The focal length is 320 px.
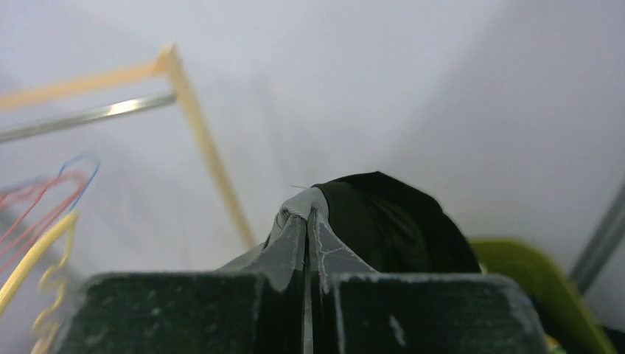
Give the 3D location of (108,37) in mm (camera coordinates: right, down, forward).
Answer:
(-283, -196, 442)

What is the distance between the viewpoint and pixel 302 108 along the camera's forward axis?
1.555ft

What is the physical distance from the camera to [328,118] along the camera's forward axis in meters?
0.48

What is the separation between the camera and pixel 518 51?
1.275ft

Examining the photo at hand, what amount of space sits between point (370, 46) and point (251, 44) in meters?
0.16

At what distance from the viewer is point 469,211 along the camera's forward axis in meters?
0.56

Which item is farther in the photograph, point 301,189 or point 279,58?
point 301,189

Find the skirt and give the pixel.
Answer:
(390,221)

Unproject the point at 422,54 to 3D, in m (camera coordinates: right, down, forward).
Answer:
(0.143, -0.158, 0.406)

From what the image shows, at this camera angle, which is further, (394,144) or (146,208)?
(146,208)

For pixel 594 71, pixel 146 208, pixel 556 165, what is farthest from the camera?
pixel 146 208

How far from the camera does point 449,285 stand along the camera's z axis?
0.03 m

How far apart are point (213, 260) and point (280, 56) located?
517 millimetres

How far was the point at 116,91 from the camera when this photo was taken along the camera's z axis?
0.50m

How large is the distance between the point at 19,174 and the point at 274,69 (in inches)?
23.62

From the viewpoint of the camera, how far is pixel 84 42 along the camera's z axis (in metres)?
0.45

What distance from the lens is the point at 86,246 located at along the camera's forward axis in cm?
78.2

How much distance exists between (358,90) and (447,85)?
119mm
